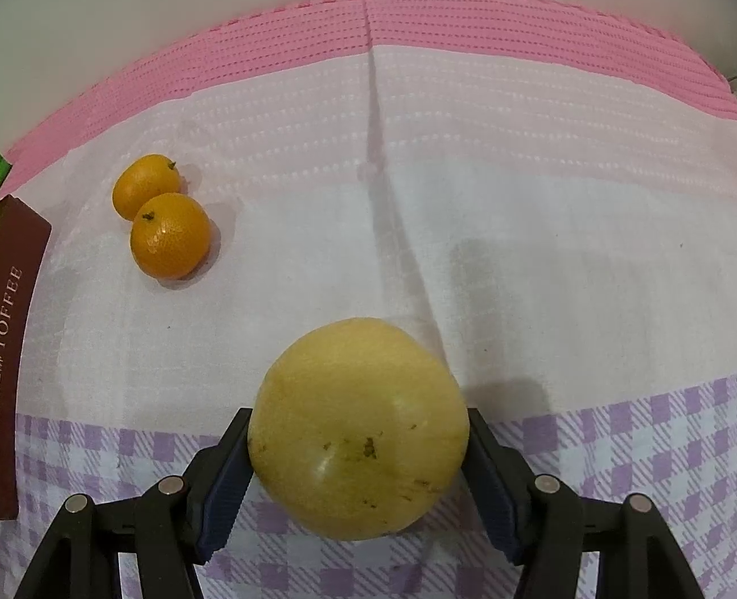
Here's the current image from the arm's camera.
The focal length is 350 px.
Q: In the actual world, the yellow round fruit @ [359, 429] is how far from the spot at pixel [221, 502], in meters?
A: 0.040
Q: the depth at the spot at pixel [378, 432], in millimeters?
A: 80
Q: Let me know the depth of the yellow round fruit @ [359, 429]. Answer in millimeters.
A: 80
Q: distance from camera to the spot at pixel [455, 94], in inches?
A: 6.9
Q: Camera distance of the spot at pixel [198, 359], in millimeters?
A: 132
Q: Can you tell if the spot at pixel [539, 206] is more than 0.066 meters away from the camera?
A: Yep
